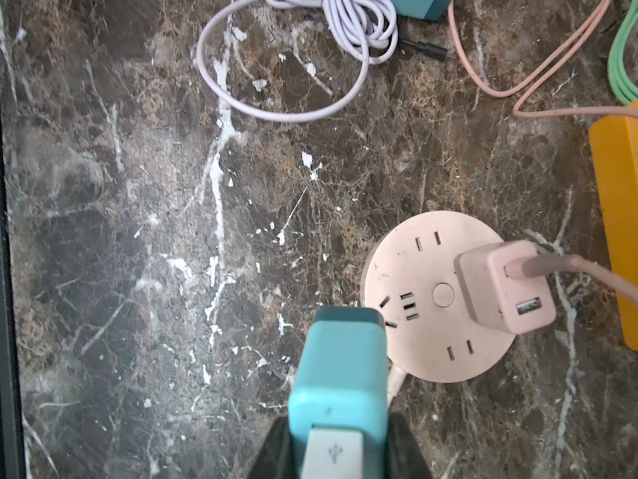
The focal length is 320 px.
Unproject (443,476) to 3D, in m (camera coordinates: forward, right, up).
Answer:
(0.212, 0.087, -0.154)

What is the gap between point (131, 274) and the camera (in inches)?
9.25

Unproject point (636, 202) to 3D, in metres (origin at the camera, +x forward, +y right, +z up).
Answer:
(0.195, 0.207, 0.022)

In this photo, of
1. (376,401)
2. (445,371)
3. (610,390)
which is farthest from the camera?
(610,390)

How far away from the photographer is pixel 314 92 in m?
0.240

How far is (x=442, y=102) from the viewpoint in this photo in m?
0.234

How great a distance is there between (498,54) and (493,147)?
0.221 ft

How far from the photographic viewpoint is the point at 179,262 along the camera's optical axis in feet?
0.766

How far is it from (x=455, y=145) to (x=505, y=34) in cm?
9.1

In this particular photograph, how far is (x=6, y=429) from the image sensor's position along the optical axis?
0.748 ft

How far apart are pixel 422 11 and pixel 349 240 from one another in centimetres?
16.1

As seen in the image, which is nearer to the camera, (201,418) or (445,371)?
(445,371)

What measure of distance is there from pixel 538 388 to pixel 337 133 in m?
0.223

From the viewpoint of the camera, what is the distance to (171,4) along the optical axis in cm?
25.0

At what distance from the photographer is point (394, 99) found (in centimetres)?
23.6

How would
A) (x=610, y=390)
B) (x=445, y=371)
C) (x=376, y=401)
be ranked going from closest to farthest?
(x=376, y=401) < (x=445, y=371) < (x=610, y=390)

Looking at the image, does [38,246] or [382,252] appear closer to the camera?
[382,252]

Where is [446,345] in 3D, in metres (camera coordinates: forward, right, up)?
(0.191, 0.079, -0.061)

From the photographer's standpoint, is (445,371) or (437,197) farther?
(437,197)

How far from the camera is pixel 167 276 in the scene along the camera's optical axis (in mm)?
233

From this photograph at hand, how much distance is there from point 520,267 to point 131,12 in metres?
0.307

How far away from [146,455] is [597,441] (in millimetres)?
315

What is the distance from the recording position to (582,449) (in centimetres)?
20.9
